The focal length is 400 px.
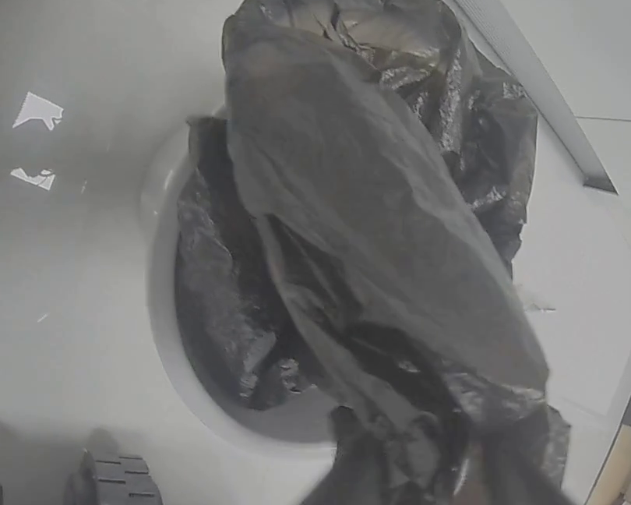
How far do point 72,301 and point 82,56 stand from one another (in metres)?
0.203

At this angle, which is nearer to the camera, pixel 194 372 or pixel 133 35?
pixel 194 372

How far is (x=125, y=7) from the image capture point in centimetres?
30.8

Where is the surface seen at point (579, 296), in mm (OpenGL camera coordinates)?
(706, -130, -941)

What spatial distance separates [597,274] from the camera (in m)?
0.986

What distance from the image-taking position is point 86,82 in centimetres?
31.3

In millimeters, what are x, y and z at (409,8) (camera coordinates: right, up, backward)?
(37, 109, -159)

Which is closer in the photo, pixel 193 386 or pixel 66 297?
pixel 193 386

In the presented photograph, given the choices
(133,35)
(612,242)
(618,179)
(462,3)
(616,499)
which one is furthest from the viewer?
(616,499)

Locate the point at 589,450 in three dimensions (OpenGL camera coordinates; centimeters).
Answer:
(120.9, -96.4, -148.2)

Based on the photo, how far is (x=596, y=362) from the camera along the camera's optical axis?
118.5 cm

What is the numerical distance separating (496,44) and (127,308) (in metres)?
0.588

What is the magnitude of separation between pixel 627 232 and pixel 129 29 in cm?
142.4

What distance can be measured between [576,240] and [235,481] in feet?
2.906

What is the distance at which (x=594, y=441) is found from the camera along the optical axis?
149.7cm

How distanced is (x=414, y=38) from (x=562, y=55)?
383 mm

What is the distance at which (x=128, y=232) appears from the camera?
1.194 ft

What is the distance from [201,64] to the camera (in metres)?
0.356

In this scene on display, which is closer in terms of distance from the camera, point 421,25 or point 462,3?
point 421,25

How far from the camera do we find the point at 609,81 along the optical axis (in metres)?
0.393

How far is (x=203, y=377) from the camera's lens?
17.4 cm

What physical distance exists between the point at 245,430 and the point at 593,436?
191.9 cm

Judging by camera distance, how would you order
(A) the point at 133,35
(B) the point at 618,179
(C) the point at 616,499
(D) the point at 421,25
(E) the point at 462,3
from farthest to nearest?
(C) the point at 616,499, (B) the point at 618,179, (E) the point at 462,3, (A) the point at 133,35, (D) the point at 421,25
